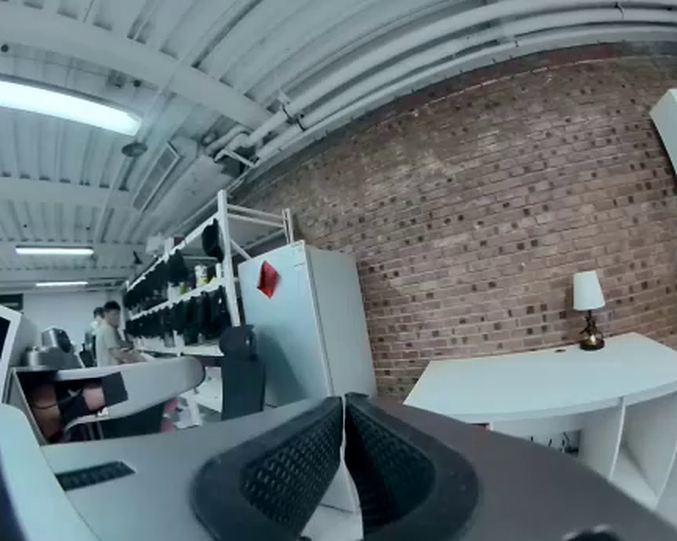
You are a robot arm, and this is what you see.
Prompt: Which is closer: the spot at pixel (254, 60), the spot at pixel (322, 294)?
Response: the spot at pixel (322, 294)

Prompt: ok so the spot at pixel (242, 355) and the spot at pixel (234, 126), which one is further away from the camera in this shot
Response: the spot at pixel (234, 126)

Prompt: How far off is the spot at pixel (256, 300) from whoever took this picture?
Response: 124 centimetres

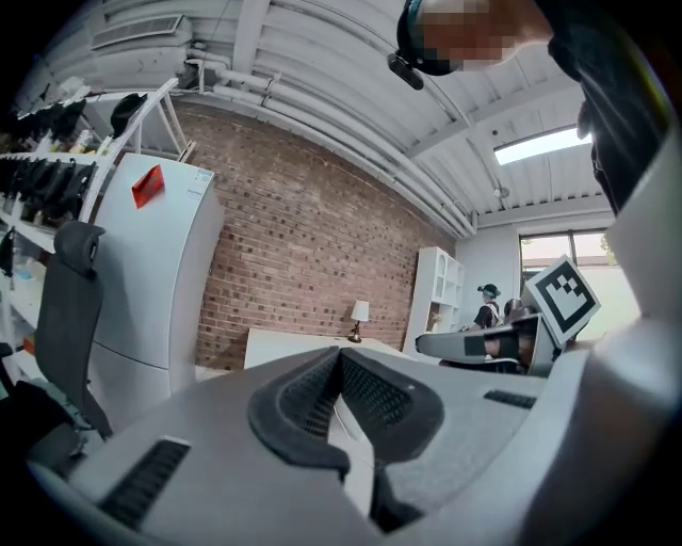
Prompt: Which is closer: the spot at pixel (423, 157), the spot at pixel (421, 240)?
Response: the spot at pixel (423, 157)

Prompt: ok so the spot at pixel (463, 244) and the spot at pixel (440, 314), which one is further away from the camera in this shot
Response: the spot at pixel (463, 244)

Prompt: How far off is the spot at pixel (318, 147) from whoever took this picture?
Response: 139 centimetres

